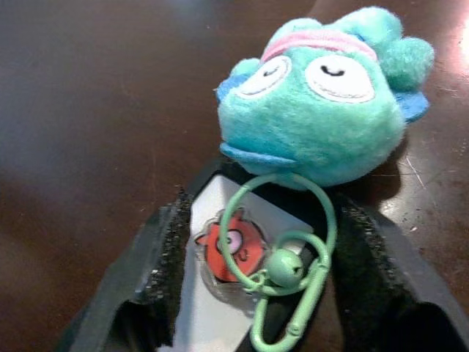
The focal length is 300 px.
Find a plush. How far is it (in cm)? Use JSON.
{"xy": [319, 109], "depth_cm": 8.9}
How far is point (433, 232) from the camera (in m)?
0.103
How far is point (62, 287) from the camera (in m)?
0.123
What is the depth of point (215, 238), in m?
0.108
